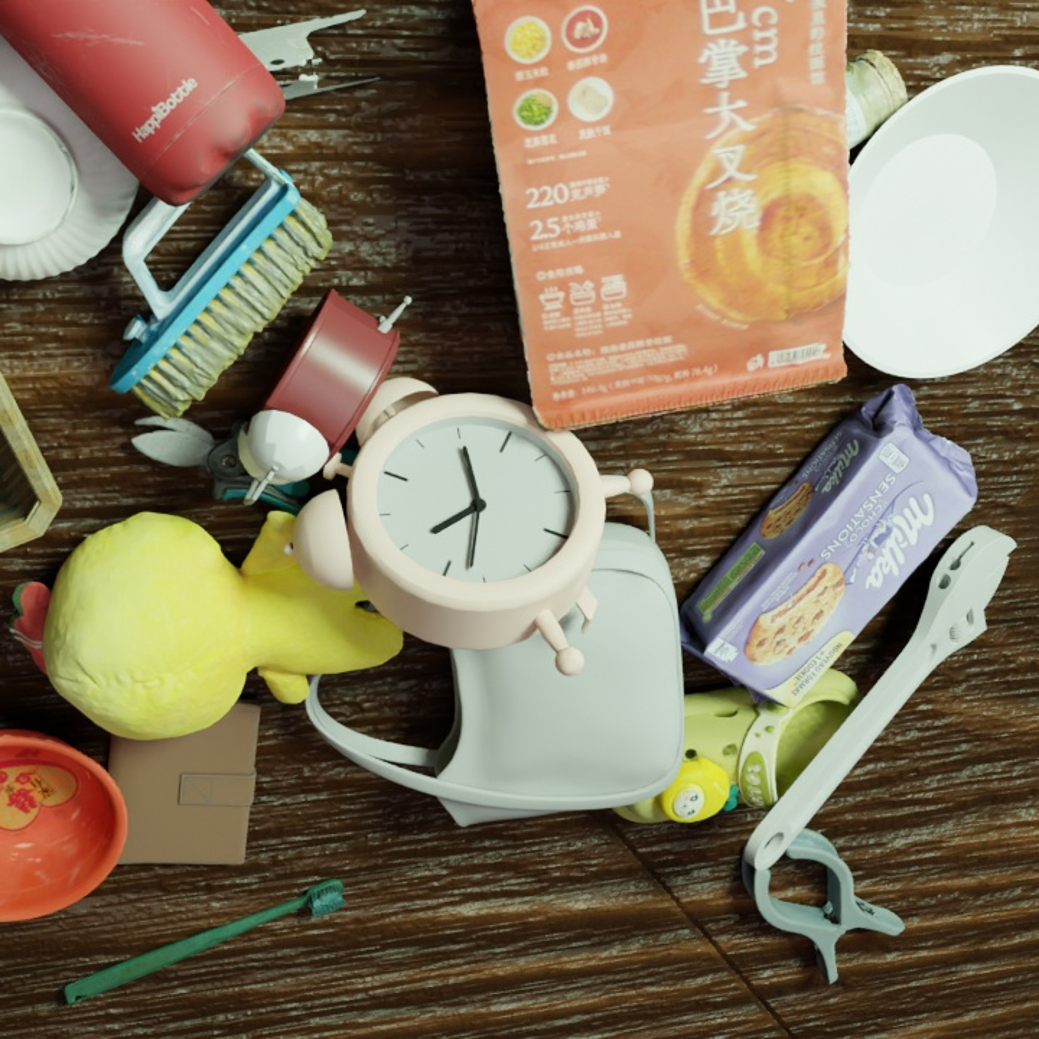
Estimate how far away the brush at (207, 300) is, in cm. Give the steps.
Edges: (292, 180), (109, 385)
Physical span across the line of sight ≈ 13.4 cm
Span in pixels = √((292 − 109)² + (385 − 180)²) = 275 px
Focal length ≈ 1320 px
Depth = focal length × physical span / span in pixels = 1320 × 13.4 / 275 = 64.3 cm
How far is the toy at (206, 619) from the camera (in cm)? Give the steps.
Edges: (47, 676), (357, 590)
Physical span across the line of sight ≈ 17.4 cm
Span in pixels = √((357 − 47)² + (676 − 590)²) = 322 px
Depth = focal length × physical span / span in pixels = 1320 × 17.4 / 322 = 71.3 cm
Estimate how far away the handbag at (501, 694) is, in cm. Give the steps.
Edges: (309, 682), (683, 682)
Physical span across the line of sight ≈ 22.3 cm
Span in pixels = 683 − 309 = 374 px
Depth = focal length × physical span / span in pixels = 1320 × 22.3 / 374 = 78.7 cm
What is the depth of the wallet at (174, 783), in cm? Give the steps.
Edges: (239, 703), (239, 864)
Physical span across the line of sight ≈ 9.8 cm
Span in pixels = 864 − 703 = 161 px
Depth = focal length × physical span / span in pixels = 1320 × 9.8 / 161 = 80.3 cm
